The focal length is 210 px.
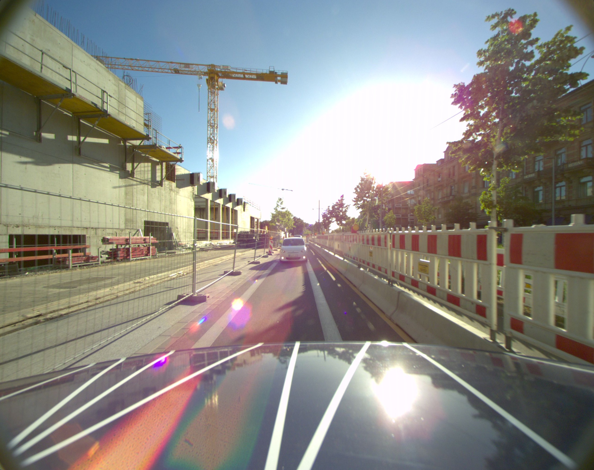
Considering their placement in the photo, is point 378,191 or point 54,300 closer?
point 54,300

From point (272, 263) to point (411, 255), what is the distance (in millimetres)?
10533

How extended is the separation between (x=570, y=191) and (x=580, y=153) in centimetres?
412

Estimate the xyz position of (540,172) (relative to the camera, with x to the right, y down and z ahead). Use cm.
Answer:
(2906, -778, 2500)

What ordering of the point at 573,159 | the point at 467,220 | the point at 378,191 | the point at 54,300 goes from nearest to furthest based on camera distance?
the point at 54,300
the point at 378,191
the point at 573,159
the point at 467,220

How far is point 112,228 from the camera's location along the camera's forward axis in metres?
12.7

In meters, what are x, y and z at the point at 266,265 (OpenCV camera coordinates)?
(-1.88, 1.65, 12.28)

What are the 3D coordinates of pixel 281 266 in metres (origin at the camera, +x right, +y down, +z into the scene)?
(-0.91, 1.61, 11.74)

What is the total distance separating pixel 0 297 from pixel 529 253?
74.5ft

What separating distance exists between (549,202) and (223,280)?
37.4 meters

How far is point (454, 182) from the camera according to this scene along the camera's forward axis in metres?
40.1

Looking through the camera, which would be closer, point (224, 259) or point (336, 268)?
point (336, 268)

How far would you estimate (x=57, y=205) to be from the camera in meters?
10.1

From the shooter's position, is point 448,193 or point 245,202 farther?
point 448,193

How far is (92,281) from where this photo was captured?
683 cm

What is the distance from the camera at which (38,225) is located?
9426mm

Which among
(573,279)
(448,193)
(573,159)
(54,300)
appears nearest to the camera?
(573,279)

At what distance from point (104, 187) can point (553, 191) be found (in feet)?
143

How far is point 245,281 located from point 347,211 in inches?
752

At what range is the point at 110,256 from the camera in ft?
35.0

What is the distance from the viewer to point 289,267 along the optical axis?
11.3 metres

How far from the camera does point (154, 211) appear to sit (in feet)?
51.9

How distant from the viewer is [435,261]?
2.72 m
